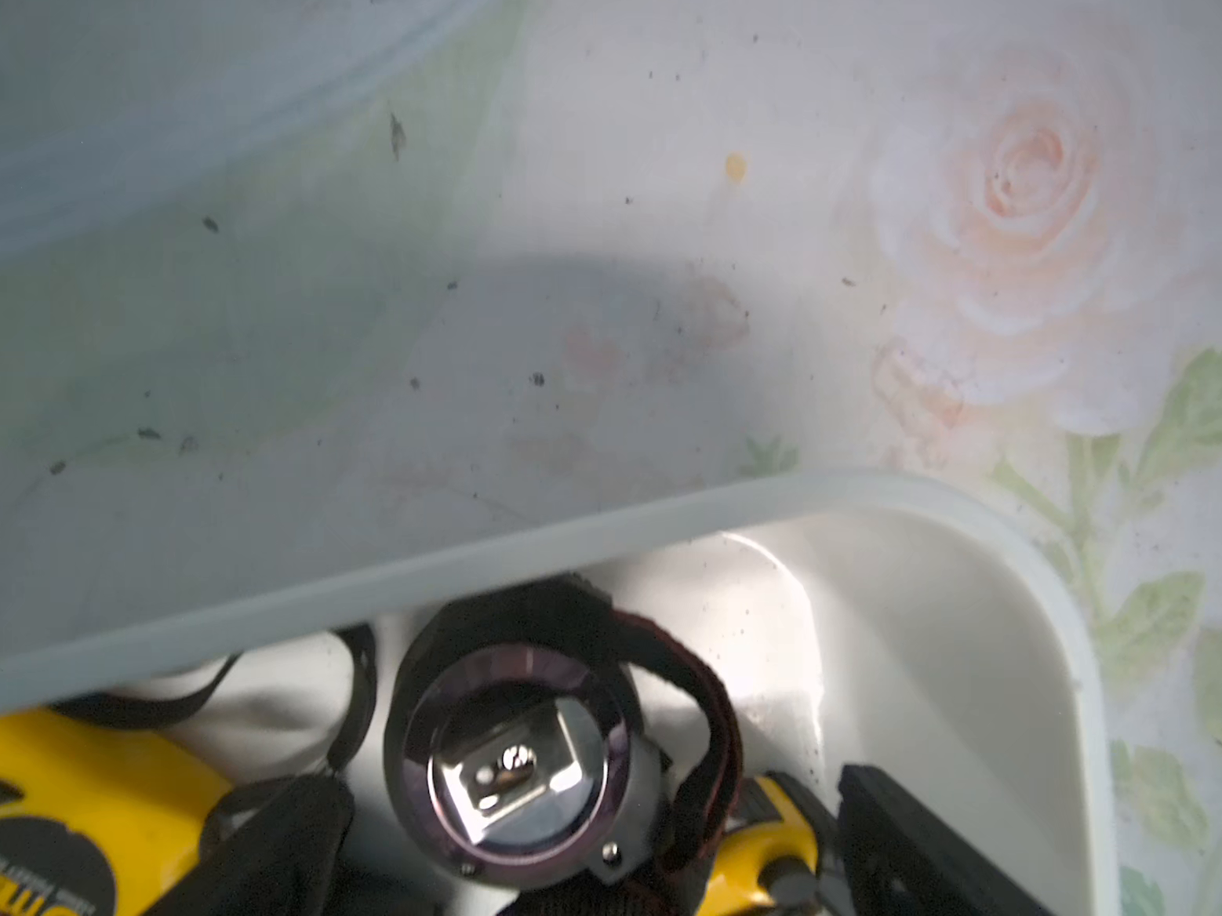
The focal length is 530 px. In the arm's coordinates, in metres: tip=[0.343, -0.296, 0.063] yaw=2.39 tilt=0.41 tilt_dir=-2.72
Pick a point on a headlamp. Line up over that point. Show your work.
Headlamp: pixel (518, 775)
Spot straight below the gripper: (577, 745)
Offset right in the image ≈ -0.012 m
Offset up in the image ≈ -0.005 m
Image right, in the arm's axes = (cos(yaw), sin(yaw)) = (cos(2.39), sin(2.39)) = (-0.731, 0.683)
Image up, in the arm's axes = (-sin(yaw), cos(yaw)) = (-0.683, -0.731)
Move = offset right * image right + offset up * image up = -0.012 * (-0.731, 0.683) + (-0.005) * (-0.683, -0.731) = (0.012, -0.005) m
New position = tip + move = (0.343, -0.296) + (0.012, -0.005) = (0.355, -0.301) m
Length of the move = sqrt(0.012^2 + (-0.005)^2) = 0.013 m
Lined up to begin with (within 0.02 m)? 0.013 < 0.02, so yes
